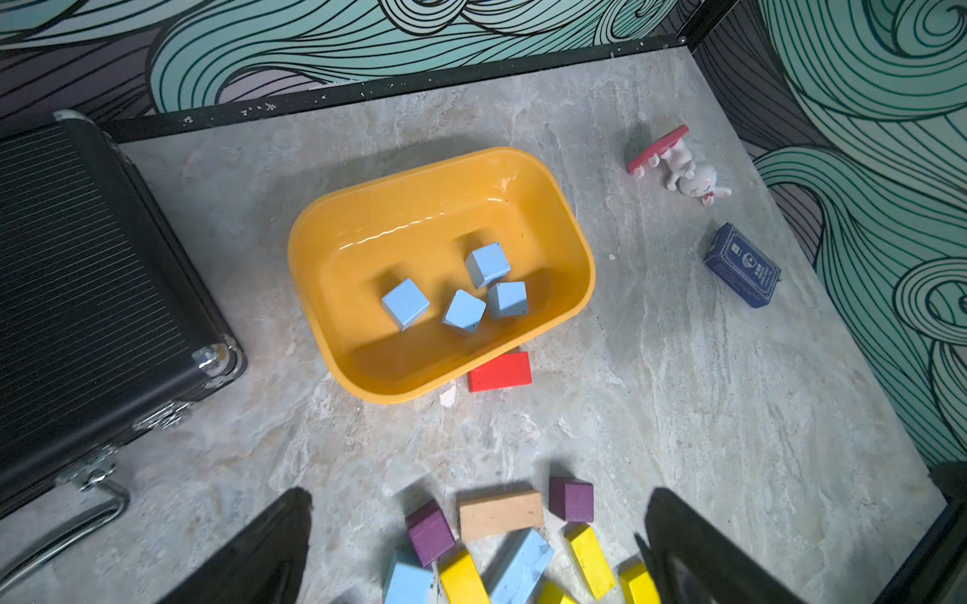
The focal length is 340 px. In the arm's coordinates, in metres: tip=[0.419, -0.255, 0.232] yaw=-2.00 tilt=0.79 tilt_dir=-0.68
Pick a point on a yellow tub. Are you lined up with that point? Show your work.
Yellow tub: at (418, 199)
Spot straight below the gripper: (417, 442)
Gap right in the picture ≈ -0.010 m
Gap up in the picture ≈ 0.208 m
Picture right, in the arm's axes = (cos(yaw), sin(yaw)) = (cos(-2.00), sin(-2.00)) = (-0.416, -0.909)
Picture up, in the arm's axes = (-sin(yaw), cos(yaw)) = (0.909, -0.416)
Move = gap right × picture right + gap up × picture up = -0.010 × (-0.416, -0.909) + 0.208 × (0.909, -0.416) = (0.193, -0.077) m
Target = tip + move = (0.419, -0.255) + (0.193, -0.077) = (0.612, -0.332) m
Length of the move = √(0.193² + (-0.077)²) = 0.208 m
Lined up (within 0.02 m)? 0.208 ≥ 0.02, so no
